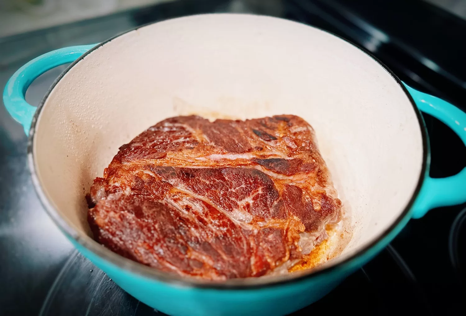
<question>I want to know how far the pot rim located at 212,284 is from the camera.</question>
<answer>21 centimetres.</answer>
<question>I want to know how far the pot's left handle located at 29,77 is from the camera.</question>
<answer>31 centimetres.</answer>
<question>I want to know how far point 185,211 is from the camera.</question>
<answer>31 centimetres.</answer>
<question>I want to know how far the seared meat is from the camera.</question>
<answer>32 centimetres.</answer>
<question>I want to know how far point 247,87 is from the camera.</question>
<answer>42 centimetres.</answer>
<question>I want to know how far point 17,140 is from the camera.</question>
<answer>45 centimetres.</answer>
